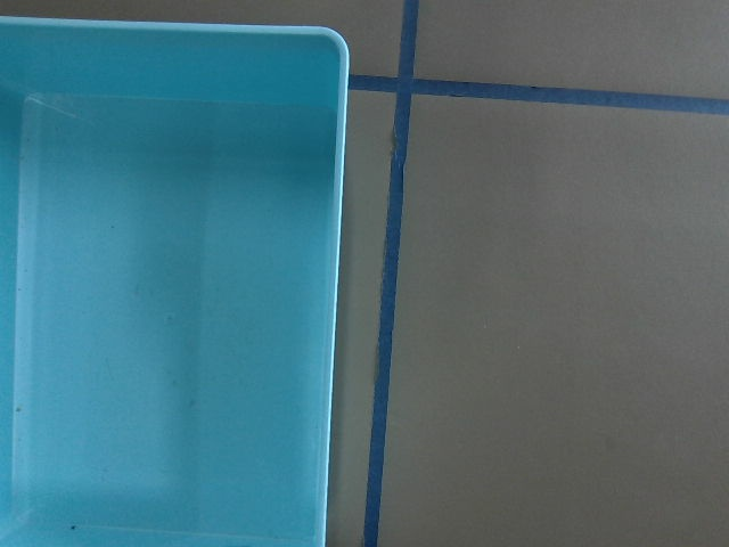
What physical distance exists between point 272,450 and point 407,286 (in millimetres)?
149

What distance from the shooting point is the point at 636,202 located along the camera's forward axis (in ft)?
1.20

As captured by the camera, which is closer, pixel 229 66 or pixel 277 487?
pixel 229 66

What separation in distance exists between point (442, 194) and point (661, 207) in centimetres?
15.1

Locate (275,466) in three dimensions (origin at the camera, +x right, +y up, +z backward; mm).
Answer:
(-64, -137, -372)

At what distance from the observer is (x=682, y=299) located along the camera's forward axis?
1.200 ft

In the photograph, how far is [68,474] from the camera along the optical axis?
37.4 cm

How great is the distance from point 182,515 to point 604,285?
0.34m

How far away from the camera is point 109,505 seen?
14.72 inches

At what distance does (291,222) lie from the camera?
367mm

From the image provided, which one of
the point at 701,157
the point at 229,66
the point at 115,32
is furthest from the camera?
the point at 701,157

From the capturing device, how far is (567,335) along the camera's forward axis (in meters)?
0.37

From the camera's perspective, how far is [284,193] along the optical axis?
0.37 meters

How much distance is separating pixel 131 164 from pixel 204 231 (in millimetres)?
69

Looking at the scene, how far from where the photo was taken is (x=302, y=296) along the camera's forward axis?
14.49 inches

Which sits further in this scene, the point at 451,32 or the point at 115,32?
the point at 451,32

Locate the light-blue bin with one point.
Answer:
(336, 285)

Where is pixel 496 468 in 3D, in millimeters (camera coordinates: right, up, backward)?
(92, -139, -372)
